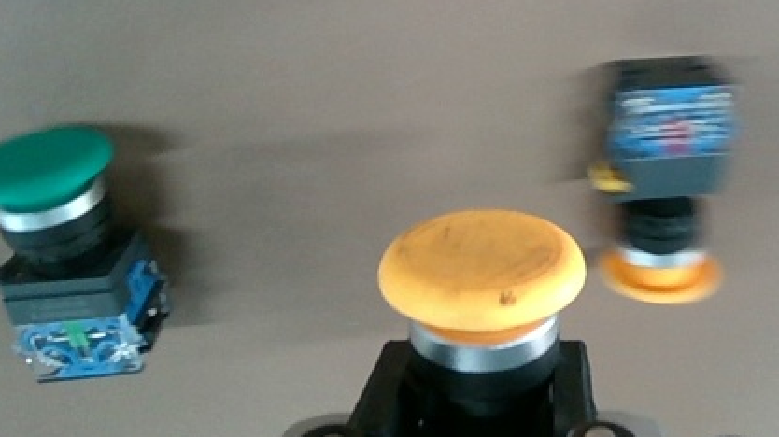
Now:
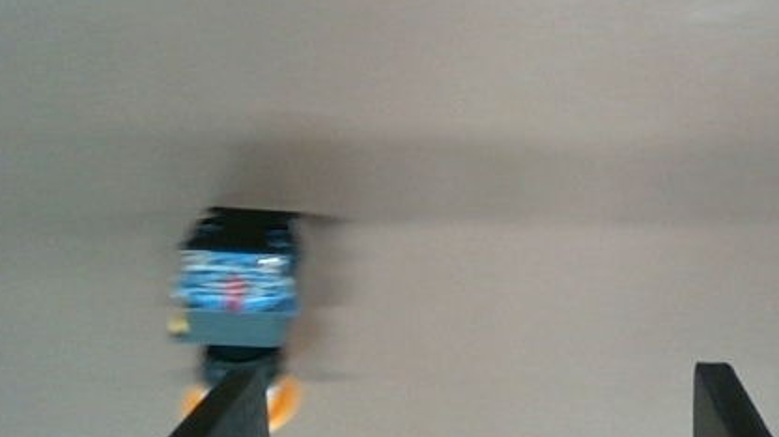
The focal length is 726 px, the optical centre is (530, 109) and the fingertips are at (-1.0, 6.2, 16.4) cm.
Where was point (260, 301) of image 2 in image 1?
[704, 141]
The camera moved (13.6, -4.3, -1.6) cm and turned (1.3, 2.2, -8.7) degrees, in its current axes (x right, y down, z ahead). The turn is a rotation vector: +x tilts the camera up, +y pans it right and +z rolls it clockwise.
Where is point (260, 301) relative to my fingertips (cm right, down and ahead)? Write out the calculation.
Same point in image 1: (704, 141)
Lens distortion: small
With the camera's turn undone = (704, 141) rotated by (-1.3, -2.2, 8.7) degrees = (667, 181)
Disparity in x = 667 - 260 = 407 px
Pixels from centre = 667 - 530 = 137 px
Depth = (focal length × move right - pixels from centre × move ahead) / disparity = (726 × 13.6 - 137 × (-1.6)) / 407 = (9873.6 - (-219.2)) / 407 = 10092.8 / 407 = 24.8 cm
Right of the camera = (x - centre x) × depth / focal length = (260 - 530) × 24.8 / 726 = -9.2 cm
Down from the camera = (y - centre y) × depth / focal length = (301 - 109) × 24.8 / 726 = 6.6 cm
From the fingertips = (right, down, depth) - fingertips = (-9.2, 6.6, 24.8) - (-1.0, 6.2, 16.4) = (-8.2, 0.4, 8.4) cm
Is that point where the fingertips would close? no
